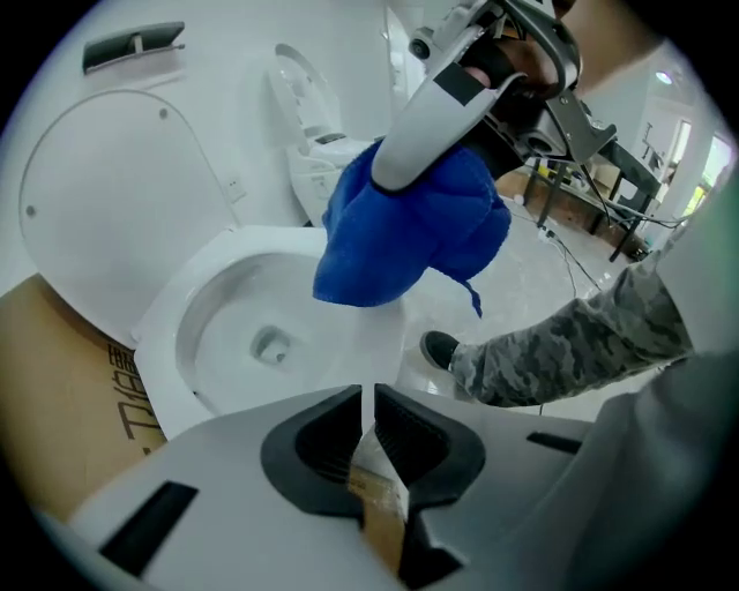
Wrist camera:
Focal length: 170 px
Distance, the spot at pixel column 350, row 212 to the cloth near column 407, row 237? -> 4.4 cm
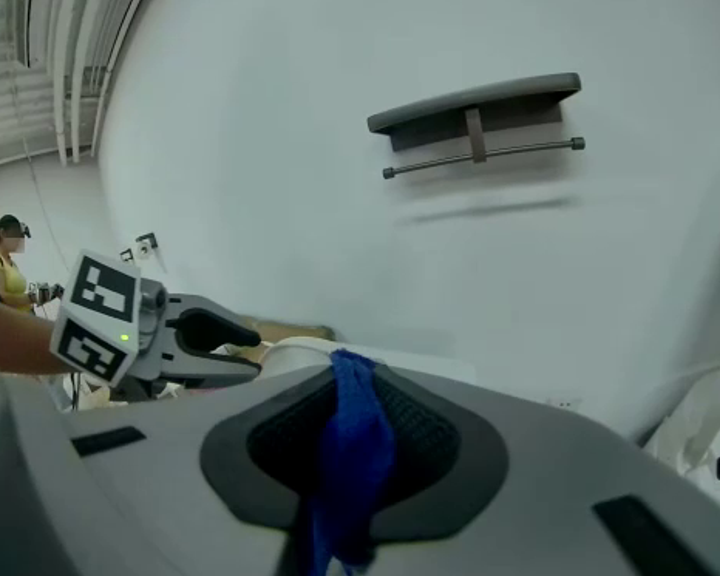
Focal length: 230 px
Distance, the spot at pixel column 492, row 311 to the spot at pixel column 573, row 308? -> 15.6 cm
